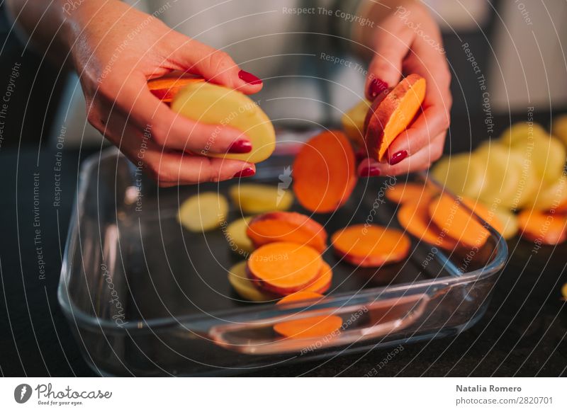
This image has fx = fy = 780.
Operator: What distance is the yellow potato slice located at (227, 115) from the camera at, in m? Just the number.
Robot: 0.483
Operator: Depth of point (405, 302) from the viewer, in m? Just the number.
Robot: 0.502
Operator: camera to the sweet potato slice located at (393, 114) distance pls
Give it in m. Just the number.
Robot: 0.503
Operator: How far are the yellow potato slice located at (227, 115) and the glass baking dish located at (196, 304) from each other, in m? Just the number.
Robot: 0.162
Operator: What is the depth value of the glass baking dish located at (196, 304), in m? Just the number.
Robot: 0.577
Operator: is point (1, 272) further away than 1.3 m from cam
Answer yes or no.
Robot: No
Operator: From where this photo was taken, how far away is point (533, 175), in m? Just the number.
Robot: 0.673
